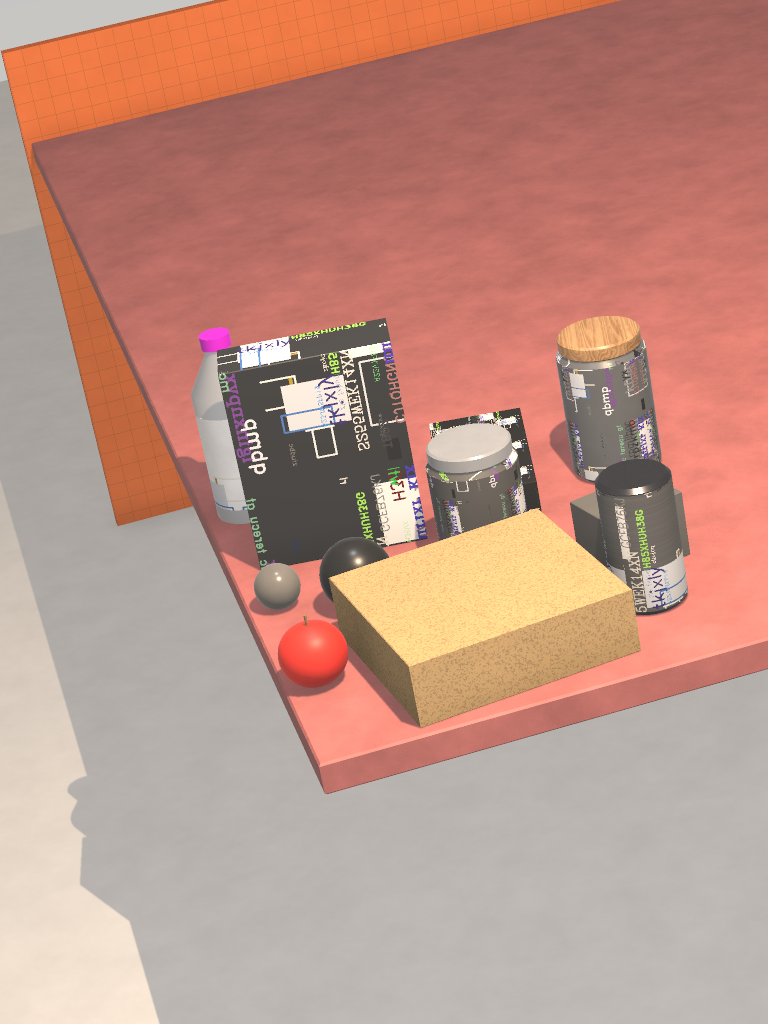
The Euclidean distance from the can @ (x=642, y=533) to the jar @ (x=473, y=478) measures 0.2 m.
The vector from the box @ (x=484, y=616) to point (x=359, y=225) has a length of 1.2 m.
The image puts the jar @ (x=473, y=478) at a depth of 2.4 m.
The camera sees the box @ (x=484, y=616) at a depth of 2.2 m.
